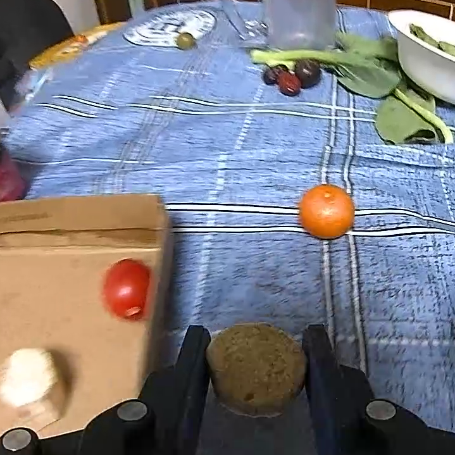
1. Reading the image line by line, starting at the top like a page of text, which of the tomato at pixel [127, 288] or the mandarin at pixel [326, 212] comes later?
the tomato
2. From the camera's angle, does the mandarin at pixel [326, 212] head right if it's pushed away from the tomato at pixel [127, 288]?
yes
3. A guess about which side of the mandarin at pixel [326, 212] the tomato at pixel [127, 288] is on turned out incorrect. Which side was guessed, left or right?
right
